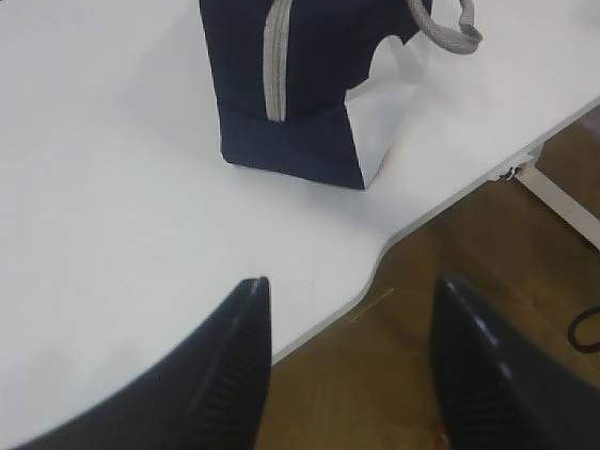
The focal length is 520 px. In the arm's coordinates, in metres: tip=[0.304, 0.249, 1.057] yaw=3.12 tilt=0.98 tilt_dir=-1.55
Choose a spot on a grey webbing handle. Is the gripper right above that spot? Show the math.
Grey webbing handle: at (459, 42)
Spot straight below the gripper: below the image
Error right in the image ≈ 0.075 m
Error up in the image ≈ 0.271 m
Image right, in the arm's axes = (cos(yaw), sin(yaw)) = (cos(3.12), sin(3.12)) = (-1.000, 0.022)
Image up, in the arm's axes = (-sin(yaw), cos(yaw)) = (-0.022, -1.000)
Move = error right × image right + error up × image up = 0.075 × (-1.000, 0.022) + 0.271 × (-0.022, -1.000) = (-0.081, -0.269) m
New position = tip + move = (0.304, 0.249) + (-0.081, -0.269) = (0.223, -0.020) m
Distance to move = √((-0.081)² + (-0.269)²) = 0.281 m
Lined up (within 0.02 m)? 0.281 ≥ 0.02, so no
